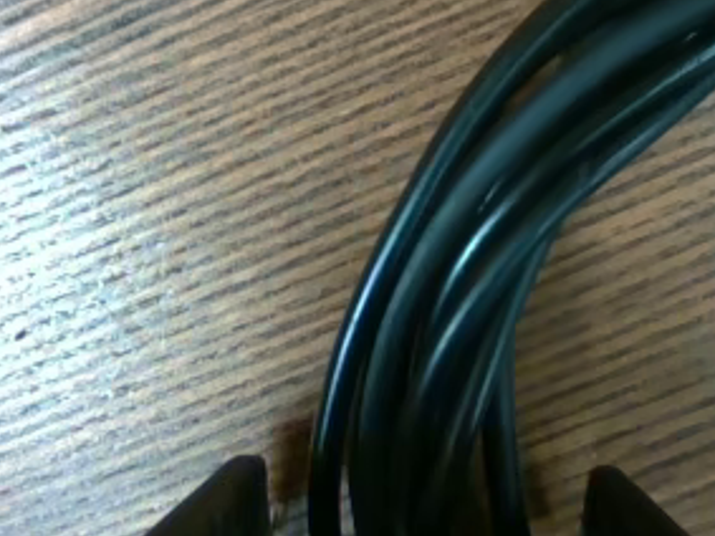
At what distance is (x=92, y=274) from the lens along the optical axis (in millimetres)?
101

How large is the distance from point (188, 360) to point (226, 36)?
0.039m

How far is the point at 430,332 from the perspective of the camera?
9.2 centimetres

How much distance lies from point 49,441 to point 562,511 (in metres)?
0.064

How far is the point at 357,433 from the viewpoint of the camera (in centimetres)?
9.6

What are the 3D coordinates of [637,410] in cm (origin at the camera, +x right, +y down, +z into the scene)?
(3.5, 1.8, 10.1)

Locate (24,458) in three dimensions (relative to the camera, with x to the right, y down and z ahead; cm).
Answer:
(-4.1, 2.3, 10.6)

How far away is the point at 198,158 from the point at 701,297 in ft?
0.207

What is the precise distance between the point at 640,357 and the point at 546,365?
0.012 m

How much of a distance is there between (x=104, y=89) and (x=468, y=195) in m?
0.044

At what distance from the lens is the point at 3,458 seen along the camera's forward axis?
10.7 centimetres

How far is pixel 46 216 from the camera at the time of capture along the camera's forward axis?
0.327 feet

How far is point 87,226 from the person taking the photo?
0.100 metres

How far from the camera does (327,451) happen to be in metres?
0.099

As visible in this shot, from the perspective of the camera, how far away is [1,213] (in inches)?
3.93

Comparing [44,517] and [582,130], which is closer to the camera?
[582,130]

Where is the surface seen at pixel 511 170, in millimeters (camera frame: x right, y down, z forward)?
(17, -11, 87)

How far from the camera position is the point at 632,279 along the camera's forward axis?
98 millimetres

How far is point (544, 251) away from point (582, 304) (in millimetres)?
11
